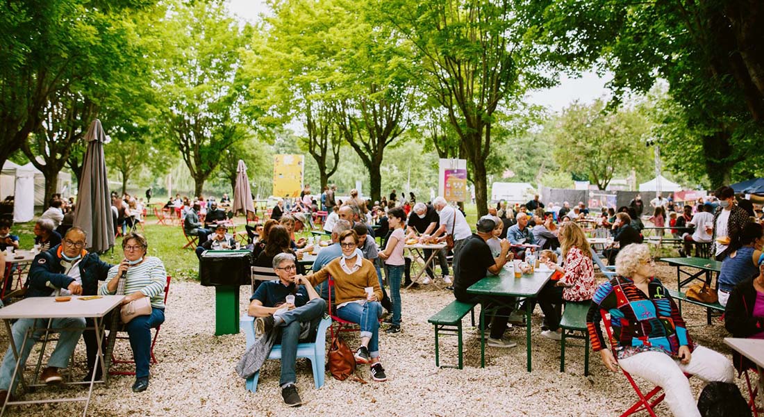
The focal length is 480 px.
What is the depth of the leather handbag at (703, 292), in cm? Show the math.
Endpoints: (685, 291), (717, 297)
True size ≈ 38.1 cm
Size in the image = √((717 - 685)² + (297 - 291)²) = 33 px
Depth = focal length × true size / size in the image = 480 × 38.1 / 33 = 554.2 cm
